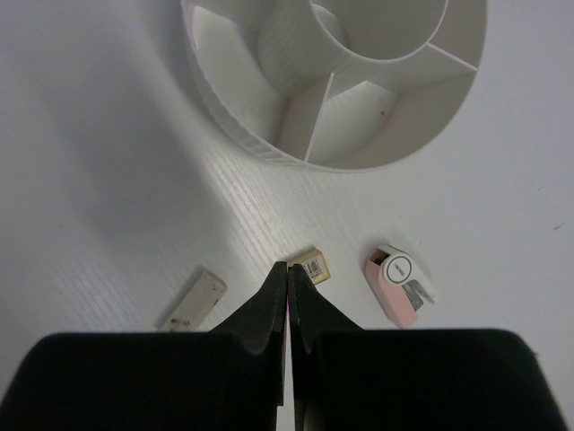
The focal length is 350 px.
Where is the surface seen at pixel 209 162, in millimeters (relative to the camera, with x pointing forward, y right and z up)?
(238, -57, 39)

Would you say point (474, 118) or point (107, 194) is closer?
point (107, 194)

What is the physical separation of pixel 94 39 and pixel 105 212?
4.13 inches

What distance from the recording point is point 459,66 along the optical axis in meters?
0.177

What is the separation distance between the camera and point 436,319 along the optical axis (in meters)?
0.308

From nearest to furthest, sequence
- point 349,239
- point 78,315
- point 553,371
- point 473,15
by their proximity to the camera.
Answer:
point 473,15 → point 78,315 → point 349,239 → point 553,371

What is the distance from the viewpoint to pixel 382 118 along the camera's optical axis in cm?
26.6

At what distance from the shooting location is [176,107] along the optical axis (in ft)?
0.747

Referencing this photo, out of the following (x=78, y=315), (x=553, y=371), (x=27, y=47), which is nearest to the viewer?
(x=27, y=47)

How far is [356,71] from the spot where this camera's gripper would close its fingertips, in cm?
9.0

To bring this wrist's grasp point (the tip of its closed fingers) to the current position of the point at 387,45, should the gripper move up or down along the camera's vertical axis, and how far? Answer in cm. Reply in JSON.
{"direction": "up", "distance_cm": 10.4}

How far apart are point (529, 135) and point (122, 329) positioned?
1.195 feet

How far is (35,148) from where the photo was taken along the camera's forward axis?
210 mm

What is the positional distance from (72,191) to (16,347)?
0.347 feet

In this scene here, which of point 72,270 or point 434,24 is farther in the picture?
point 72,270

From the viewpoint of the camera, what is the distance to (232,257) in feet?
0.826

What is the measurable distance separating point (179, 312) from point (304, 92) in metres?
0.163

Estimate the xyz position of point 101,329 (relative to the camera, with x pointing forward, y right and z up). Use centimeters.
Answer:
(23.4, -12.8, -7.4)

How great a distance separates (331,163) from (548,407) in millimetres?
227

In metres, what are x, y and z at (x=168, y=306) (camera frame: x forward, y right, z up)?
(0.244, -0.087, -0.060)

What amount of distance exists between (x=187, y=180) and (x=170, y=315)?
0.093m

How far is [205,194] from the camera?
0.241 m

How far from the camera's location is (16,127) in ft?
0.675

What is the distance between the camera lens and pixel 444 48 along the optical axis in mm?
183

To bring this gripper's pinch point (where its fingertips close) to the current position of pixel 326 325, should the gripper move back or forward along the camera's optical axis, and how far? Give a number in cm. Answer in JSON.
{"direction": "back", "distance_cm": 6.7}

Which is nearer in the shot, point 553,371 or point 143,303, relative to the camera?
point 143,303

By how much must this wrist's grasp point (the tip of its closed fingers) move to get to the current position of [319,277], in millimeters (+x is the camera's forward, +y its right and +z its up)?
(111, 22, -20)
